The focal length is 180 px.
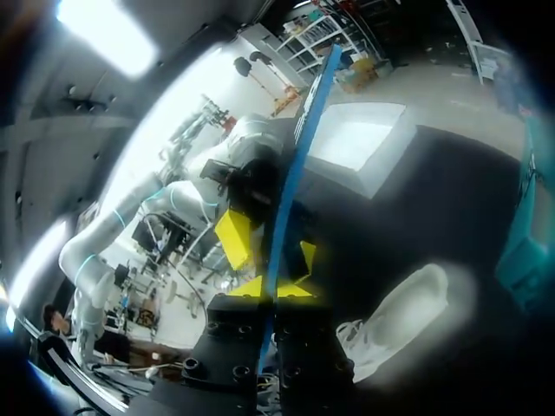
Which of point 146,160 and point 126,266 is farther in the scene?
point 126,266

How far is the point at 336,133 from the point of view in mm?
508

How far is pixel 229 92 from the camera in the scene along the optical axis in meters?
3.701

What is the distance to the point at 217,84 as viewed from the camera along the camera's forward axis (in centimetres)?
350.6

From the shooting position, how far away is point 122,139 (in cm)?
317.7

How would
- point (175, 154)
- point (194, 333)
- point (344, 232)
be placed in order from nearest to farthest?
1. point (344, 232)
2. point (175, 154)
3. point (194, 333)

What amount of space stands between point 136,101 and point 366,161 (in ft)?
16.317

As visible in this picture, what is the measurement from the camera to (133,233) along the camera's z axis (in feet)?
13.091

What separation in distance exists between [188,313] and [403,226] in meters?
2.781

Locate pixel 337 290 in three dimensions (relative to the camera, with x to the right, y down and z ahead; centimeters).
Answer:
(14.1, 17.3, 34.7)

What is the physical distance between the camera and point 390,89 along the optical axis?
180.1 cm

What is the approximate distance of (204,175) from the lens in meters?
0.173

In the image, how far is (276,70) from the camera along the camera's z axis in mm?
3745

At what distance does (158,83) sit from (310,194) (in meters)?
4.717

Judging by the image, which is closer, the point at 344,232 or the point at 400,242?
the point at 400,242

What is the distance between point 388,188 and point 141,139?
15.942 feet

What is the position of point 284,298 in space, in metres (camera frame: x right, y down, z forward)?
(0.006, 0.045, 0.085)
